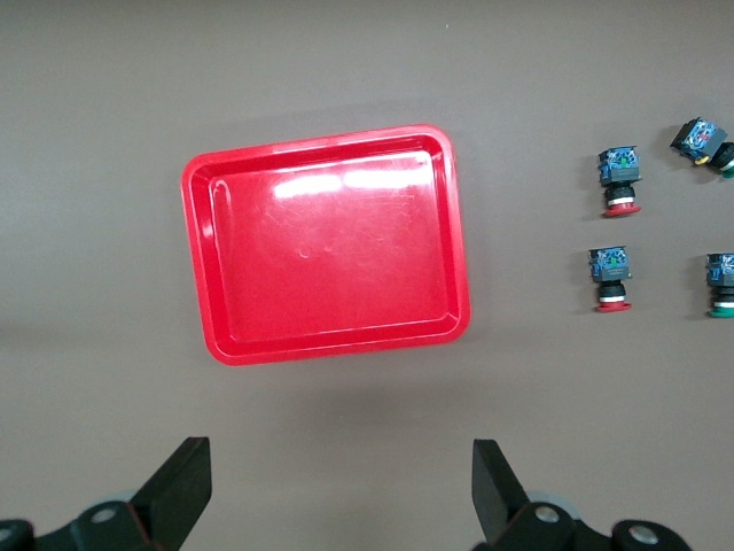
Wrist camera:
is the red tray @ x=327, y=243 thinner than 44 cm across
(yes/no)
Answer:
Yes
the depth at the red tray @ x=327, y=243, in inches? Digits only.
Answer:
22.3
